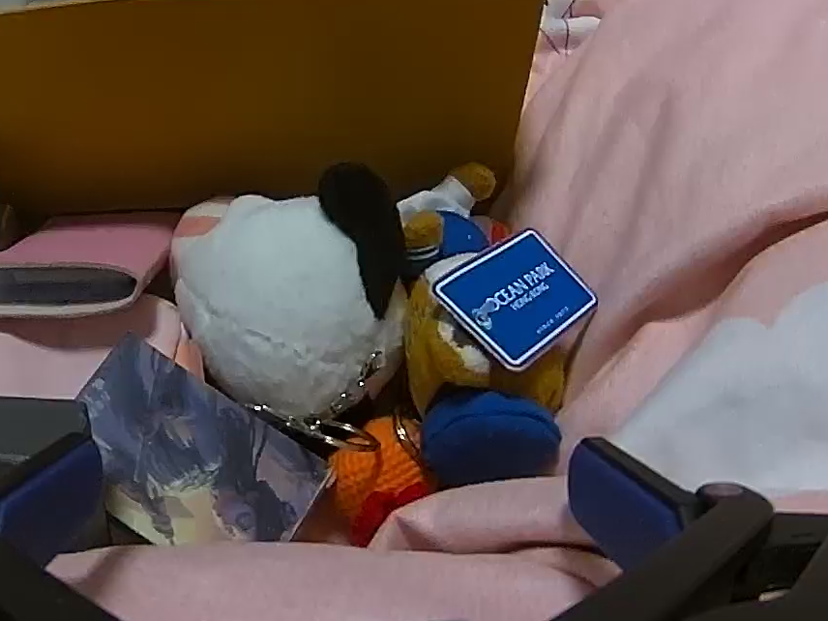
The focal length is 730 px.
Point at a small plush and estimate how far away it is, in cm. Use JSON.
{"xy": [288, 292], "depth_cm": 23.8}
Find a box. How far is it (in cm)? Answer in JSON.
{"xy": [159, 17], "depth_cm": 25.4}
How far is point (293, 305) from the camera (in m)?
0.237
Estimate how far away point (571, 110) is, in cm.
30.6
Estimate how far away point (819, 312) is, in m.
0.170
